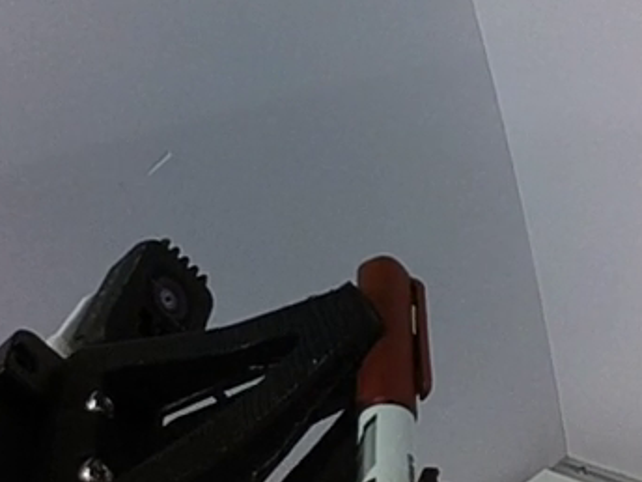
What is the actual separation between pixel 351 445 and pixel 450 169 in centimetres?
56.4

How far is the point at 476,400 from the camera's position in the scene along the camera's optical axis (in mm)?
685

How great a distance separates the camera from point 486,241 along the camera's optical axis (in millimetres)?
682

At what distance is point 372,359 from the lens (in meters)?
0.121

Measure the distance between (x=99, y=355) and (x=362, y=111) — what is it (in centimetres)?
50.3

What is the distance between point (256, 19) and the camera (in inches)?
22.10

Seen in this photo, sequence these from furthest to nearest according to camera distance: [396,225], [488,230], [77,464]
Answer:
1. [488,230]
2. [396,225]
3. [77,464]

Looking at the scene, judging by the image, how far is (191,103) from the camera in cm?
54.0

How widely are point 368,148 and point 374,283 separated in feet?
1.627

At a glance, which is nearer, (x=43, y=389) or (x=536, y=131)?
(x=43, y=389)

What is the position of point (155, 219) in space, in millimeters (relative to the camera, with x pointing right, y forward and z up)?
(-140, 532, 17)

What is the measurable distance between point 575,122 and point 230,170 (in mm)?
336

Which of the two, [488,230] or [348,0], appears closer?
[348,0]

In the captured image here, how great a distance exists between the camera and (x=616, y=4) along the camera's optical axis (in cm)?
50.4

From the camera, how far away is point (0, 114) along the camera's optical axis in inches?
18.64

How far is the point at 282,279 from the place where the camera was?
58.4 centimetres

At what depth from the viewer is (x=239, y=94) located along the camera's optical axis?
55.9 centimetres

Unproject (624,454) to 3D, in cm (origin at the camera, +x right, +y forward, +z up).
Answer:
(34.0, 65.4, -25.1)

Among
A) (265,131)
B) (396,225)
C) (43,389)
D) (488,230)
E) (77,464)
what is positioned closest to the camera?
(77,464)

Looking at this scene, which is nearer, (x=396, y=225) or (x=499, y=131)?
(x=396, y=225)

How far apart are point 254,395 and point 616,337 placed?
60.3 centimetres

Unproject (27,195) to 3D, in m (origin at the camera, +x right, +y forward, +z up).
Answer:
(-0.239, 0.486, 0.034)

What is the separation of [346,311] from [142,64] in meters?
0.455
